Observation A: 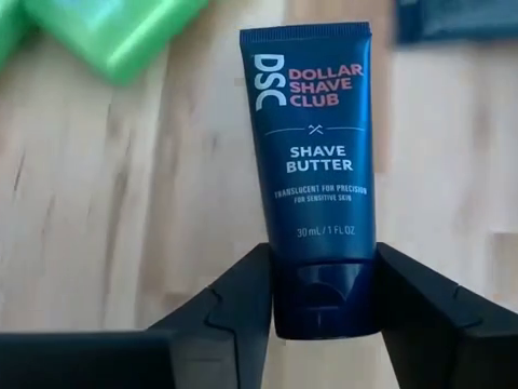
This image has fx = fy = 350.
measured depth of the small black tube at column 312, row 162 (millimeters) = 83
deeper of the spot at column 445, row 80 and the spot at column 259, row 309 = spot at column 445, row 80
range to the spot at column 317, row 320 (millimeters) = 82
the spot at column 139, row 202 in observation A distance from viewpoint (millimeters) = 131
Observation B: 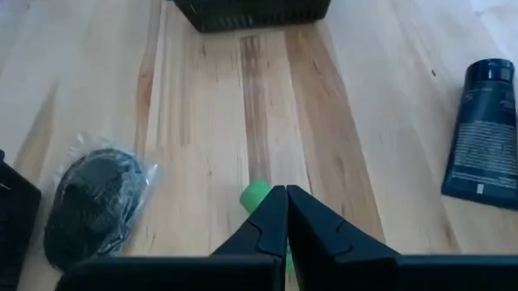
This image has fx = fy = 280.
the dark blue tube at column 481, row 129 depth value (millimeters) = 187
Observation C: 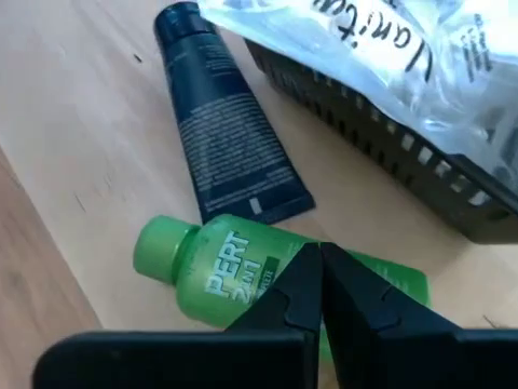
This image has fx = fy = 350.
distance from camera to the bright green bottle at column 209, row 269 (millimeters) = 109
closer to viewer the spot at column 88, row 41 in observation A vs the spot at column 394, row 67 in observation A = spot at column 88, row 41 in observation A
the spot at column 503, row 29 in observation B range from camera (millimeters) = 243
